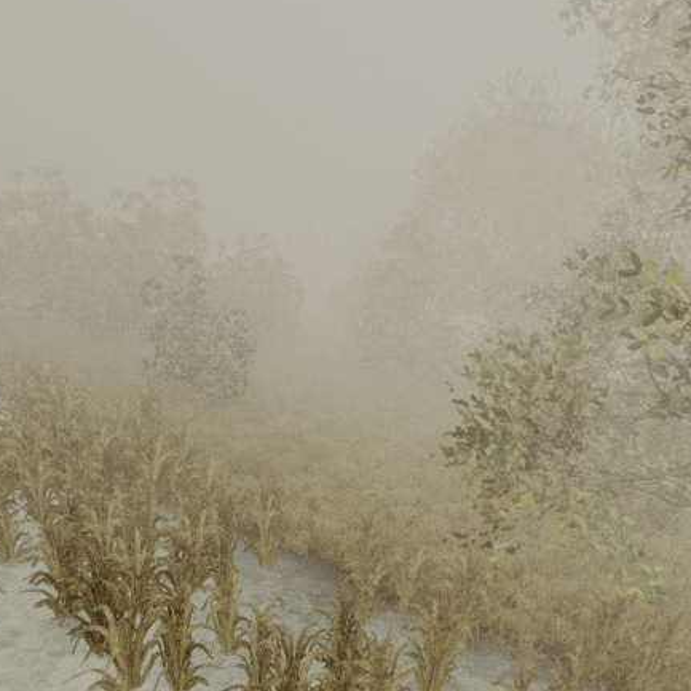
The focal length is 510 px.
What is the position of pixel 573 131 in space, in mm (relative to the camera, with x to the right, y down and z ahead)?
(8862, -8090, 20814)

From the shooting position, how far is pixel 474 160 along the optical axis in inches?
810

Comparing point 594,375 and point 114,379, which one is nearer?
point 594,375

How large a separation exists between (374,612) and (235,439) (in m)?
7.43

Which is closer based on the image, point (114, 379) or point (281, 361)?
point (114, 379)

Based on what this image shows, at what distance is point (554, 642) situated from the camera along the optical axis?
7.43 m

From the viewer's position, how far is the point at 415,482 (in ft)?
41.0

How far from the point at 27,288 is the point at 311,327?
17330mm

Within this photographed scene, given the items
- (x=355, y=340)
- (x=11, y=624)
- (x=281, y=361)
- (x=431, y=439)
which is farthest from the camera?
(x=355, y=340)

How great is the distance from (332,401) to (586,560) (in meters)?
11.2

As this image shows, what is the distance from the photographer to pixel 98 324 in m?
23.2

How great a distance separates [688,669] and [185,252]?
2430cm

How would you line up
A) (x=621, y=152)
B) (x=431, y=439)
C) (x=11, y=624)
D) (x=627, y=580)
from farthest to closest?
(x=431, y=439) → (x=621, y=152) → (x=11, y=624) → (x=627, y=580)

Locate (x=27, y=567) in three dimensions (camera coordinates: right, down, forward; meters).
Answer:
(-5.25, 3.70, 8.17)

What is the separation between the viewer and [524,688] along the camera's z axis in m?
4.73

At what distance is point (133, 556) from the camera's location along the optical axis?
6860 millimetres

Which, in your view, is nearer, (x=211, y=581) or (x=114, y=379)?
(x=211, y=581)

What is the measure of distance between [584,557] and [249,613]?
6175 mm

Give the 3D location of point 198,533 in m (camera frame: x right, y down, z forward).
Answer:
(-2.23, 2.90, 7.52)

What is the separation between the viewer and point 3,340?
21.1m

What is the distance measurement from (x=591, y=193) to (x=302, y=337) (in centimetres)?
1833

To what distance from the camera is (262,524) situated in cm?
832

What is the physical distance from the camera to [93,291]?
2400cm
